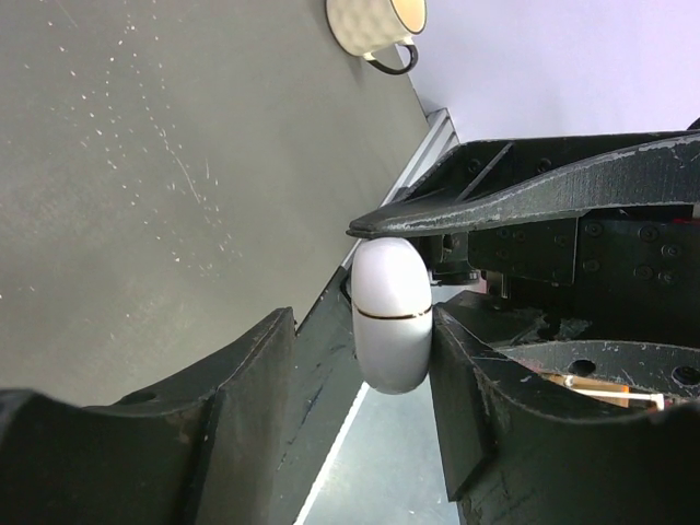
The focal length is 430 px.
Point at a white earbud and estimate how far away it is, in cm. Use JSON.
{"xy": [392, 301], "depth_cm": 11.2}
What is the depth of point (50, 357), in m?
0.259
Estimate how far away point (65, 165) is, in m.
0.272
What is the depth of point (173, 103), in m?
0.334
